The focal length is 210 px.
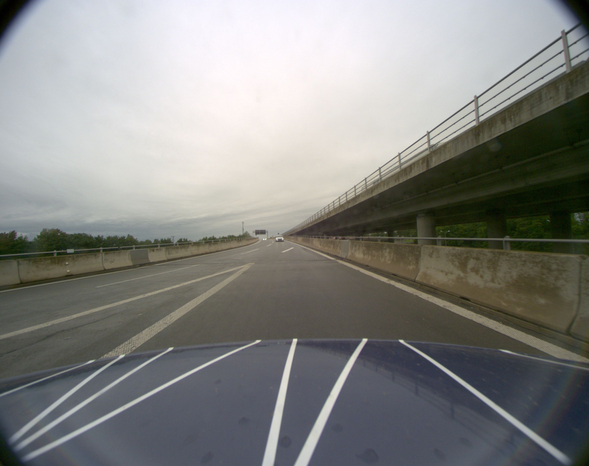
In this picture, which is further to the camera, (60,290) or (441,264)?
(60,290)

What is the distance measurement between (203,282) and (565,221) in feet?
99.9

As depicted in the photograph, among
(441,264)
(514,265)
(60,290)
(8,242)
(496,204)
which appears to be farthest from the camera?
(8,242)

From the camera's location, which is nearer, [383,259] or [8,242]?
[383,259]

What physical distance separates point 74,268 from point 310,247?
17761mm

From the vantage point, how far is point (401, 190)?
43.9 ft

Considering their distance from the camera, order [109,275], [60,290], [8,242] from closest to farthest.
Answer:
[60,290]
[109,275]
[8,242]

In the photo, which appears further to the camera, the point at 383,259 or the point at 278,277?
the point at 278,277

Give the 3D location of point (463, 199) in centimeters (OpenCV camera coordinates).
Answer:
(949, -203, 1168)

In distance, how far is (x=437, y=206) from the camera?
44.9 feet

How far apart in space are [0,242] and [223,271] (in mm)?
113310

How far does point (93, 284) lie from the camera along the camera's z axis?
8.87 meters

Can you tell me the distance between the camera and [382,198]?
52.3 feet

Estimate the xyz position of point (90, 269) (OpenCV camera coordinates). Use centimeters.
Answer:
(-1089, 178, 1099)

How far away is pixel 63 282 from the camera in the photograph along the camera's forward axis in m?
9.76

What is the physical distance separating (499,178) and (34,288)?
21.1m

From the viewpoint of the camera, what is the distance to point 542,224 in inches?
2680

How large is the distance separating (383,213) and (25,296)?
22740 millimetres

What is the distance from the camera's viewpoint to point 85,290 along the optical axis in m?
7.68

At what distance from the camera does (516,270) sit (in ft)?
10.9

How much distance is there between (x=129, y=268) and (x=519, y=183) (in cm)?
2090

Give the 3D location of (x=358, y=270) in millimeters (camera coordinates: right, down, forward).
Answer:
(2685, 1509, 8813)

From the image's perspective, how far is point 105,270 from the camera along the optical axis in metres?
11.6
